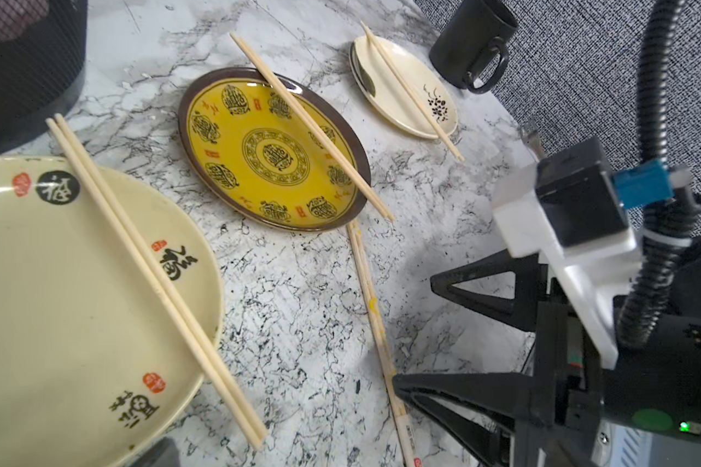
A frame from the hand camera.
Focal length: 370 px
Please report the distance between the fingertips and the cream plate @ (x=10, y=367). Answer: about 0.155m
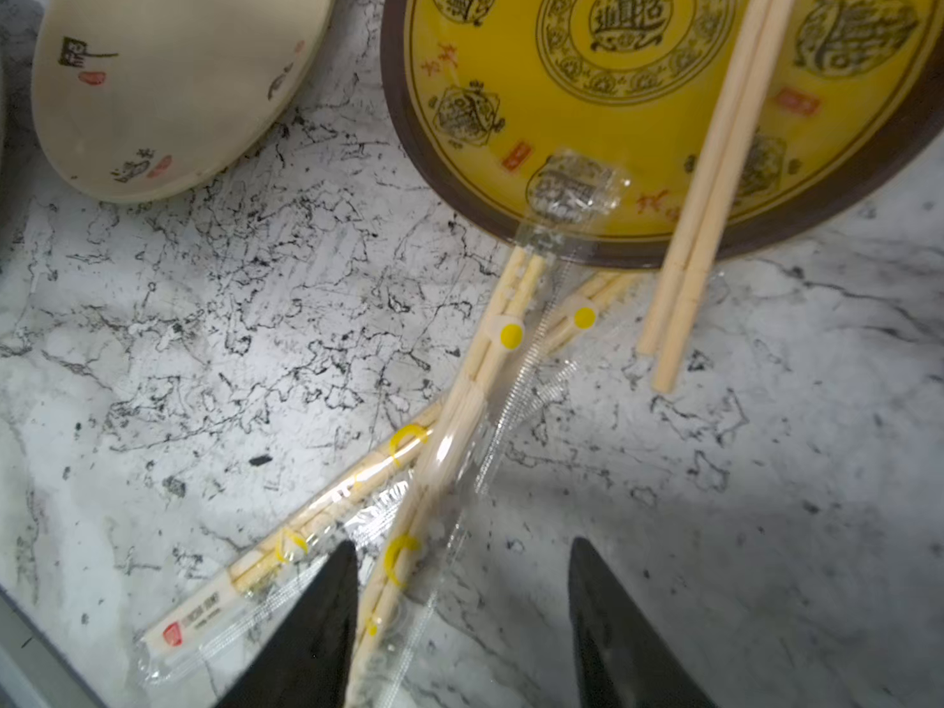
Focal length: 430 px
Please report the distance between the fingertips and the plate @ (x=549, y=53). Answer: about 0.141m
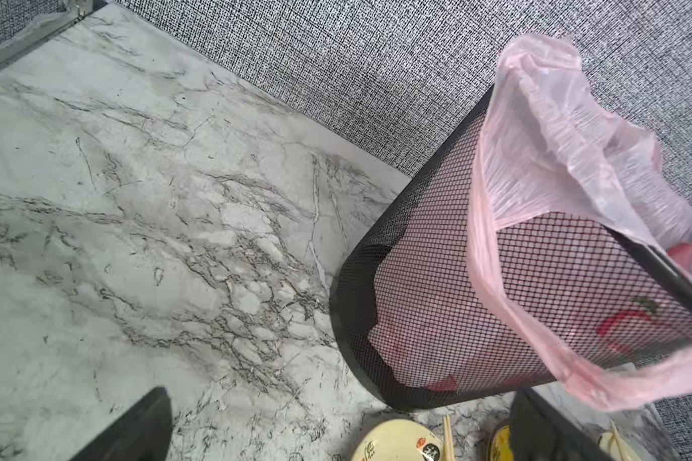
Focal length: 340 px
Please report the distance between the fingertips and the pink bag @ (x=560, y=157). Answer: about 0.146m
